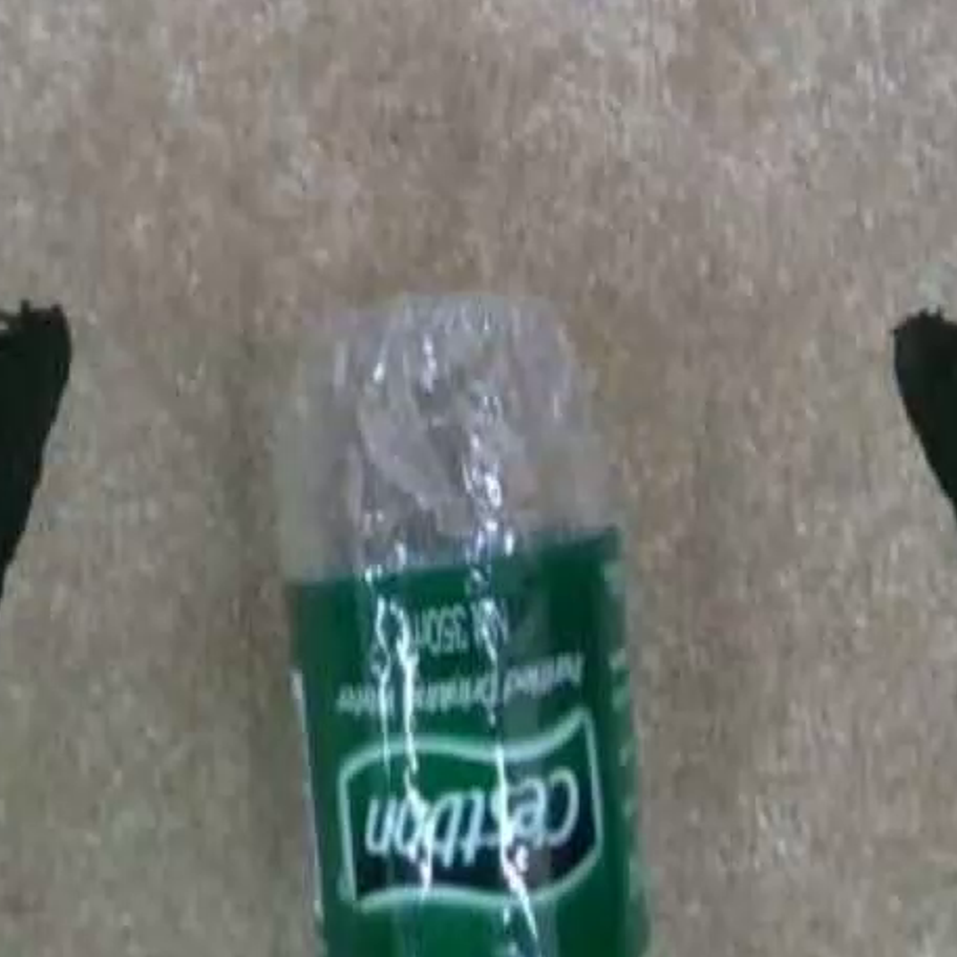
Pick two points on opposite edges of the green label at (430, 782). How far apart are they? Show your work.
Physical size ≈ 5.4 cm
Opposite edges: (311, 792), (635, 765)
Size in the image = √((635 − 311)² + (792 − 765)²) = 325 px
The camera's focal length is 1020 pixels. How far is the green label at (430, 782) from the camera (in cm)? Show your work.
Depth = focal length × physical size ÷ size in the image = 1020 × 5.4 ÷ 325 = 16.9 cm
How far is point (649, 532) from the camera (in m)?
0.231
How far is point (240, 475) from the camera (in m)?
0.226
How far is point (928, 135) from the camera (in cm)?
25.0
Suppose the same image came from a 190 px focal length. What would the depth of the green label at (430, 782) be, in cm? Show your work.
Depth = focal length × physical size ÷ size in the image = 190 × 5.4 ÷ 325 = 3.2 cm
